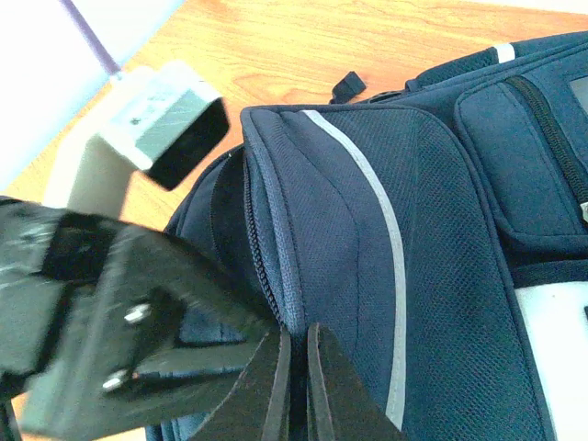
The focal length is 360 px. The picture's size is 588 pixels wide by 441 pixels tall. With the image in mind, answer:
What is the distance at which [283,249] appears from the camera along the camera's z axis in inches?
3.87

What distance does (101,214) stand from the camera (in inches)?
5.09

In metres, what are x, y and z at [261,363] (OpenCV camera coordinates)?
(-0.007, 0.029, 0.072)

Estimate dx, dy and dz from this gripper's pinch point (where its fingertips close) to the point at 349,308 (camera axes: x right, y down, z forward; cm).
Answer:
(1.7, -0.5, 2.3)

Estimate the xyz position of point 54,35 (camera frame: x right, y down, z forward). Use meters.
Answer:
(-0.432, -0.332, 0.642)

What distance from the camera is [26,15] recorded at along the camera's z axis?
606 millimetres

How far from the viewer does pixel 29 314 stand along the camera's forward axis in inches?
4.06

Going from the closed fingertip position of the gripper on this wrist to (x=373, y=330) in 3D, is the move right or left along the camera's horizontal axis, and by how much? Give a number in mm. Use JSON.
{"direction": "right", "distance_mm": 27}

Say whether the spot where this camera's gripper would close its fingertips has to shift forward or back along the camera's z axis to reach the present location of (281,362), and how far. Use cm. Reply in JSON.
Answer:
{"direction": "back", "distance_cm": 2.2}

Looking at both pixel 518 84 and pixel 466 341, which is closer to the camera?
pixel 466 341

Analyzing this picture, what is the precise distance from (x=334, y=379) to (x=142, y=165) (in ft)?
0.332

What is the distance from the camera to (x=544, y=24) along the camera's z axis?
36.3 centimetres

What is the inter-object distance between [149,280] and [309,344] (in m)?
0.060

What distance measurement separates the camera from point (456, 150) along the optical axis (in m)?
0.195

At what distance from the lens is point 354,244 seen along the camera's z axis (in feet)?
0.425

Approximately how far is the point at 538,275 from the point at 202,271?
0.513ft

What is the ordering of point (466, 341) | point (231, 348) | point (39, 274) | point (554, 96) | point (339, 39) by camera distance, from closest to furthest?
point (39, 274) < point (231, 348) < point (466, 341) < point (554, 96) < point (339, 39)

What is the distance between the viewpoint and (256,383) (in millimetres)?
65

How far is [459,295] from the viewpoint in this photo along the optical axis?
0.539 feet

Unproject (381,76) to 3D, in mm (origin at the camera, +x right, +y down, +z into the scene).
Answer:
(102, -167, 419)

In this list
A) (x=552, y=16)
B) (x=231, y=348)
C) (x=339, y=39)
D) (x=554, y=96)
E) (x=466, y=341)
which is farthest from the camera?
(x=339, y=39)

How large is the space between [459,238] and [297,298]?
115 mm

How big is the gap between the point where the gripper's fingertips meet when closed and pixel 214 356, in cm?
4.3

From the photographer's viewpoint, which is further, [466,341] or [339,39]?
[339,39]

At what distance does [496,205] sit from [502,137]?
4.1 cm
